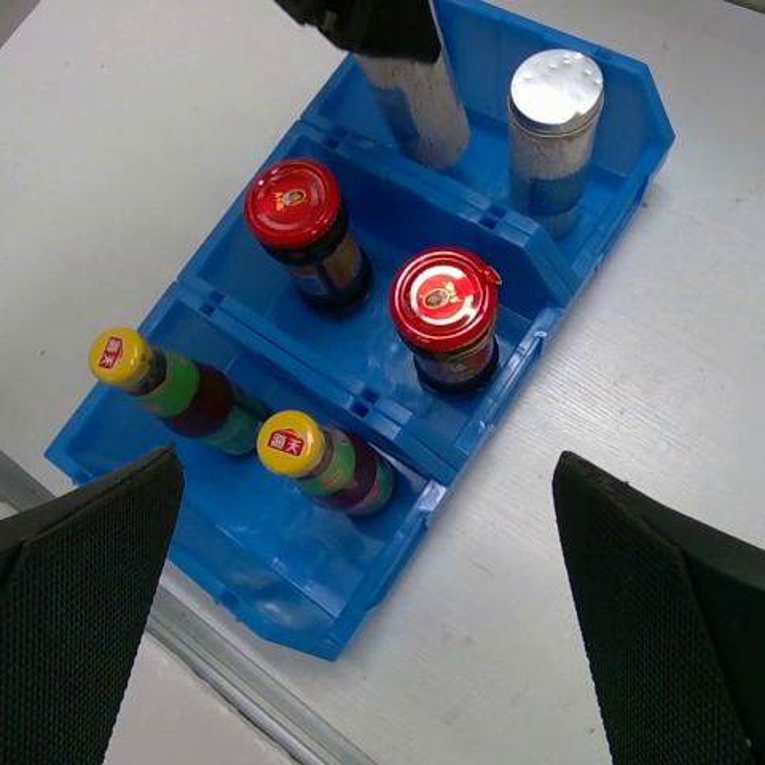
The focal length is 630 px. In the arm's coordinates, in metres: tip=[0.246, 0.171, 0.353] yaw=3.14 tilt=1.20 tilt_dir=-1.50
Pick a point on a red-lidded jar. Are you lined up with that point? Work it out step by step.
Red-lidded jar: pixel (443, 298)
Spot straight below the gripper: (465, 547)
Gap right in the image ≈ 0.001 m
Gap up in the image ≈ 0.137 m
Image right, in the arm's axes = (cos(yaw), sin(yaw)) = (cos(3.14), sin(3.14)) = (-1.000, 0.002)
Image up, in the arm's axes = (-sin(yaw), cos(yaw)) = (-0.002, -1.000)
Move = gap right × image right + gap up × image up = 0.001 × (-1.000, 0.002) + 0.137 × (-0.002, -1.000) = (-0.001, -0.137) m
Goal = tip + move = (0.246, 0.171) + (-0.001, -0.137) = (0.245, 0.034) m
Distance to move = √((-0.001)² + (-0.137)²) = 0.137 m
Lined up (within 0.02 m)? 0.137 ≥ 0.02, so no
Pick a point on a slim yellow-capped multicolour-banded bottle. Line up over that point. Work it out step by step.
Slim yellow-capped multicolour-banded bottle: pixel (185, 391)
Spot straight below the gripper: (465, 547)
Gap right in the image ≈ -0.162 m
Gap up in the image ≈ 0.088 m
Image right, in the arm's axes = (cos(yaw), sin(yaw)) = (cos(3.14), sin(3.14)) = (-1.000, 0.002)
Image up, in the arm's axes = (-sin(yaw), cos(yaw)) = (-0.002, -1.000)
Move = gap right × image right + gap up × image up = -0.162 × (-1.000, 0.002) + 0.088 × (-0.002, -1.000) = (0.162, -0.088) m
Goal = tip + move = (0.246, 0.171) + (0.162, -0.088) = (0.408, 0.083) m
Distance to move = √(0.162² + (-0.088)²) = 0.184 m
Lined up already (within 0.02 m)? 0.184 ≥ 0.02, so no
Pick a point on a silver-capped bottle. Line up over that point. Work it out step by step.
Silver-capped bottle: pixel (557, 88)
Spot straight below the gripper: (465, 547)
Gap right in the image ≈ 0.077 m
Gap up in the image ≈ 0.268 m
Image right, in the arm's axes = (cos(yaw), sin(yaw)) = (cos(3.14), sin(3.14)) = (-1.000, 0.002)
Image up, in the arm's axes = (-sin(yaw), cos(yaw)) = (-0.002, -1.000)
Move = gap right × image right + gap up × image up = 0.077 × (-1.000, 0.002) + 0.268 × (-0.002, -1.000) = (-0.078, -0.268) m
Goal = tip + move = (0.246, 0.171) + (-0.078, -0.268) = (0.168, -0.097) m
Distance to move = √((-0.078)² + (-0.268)²) = 0.279 m
Lined up already (within 0.02 m)? 0.279 ≥ 0.02, so no
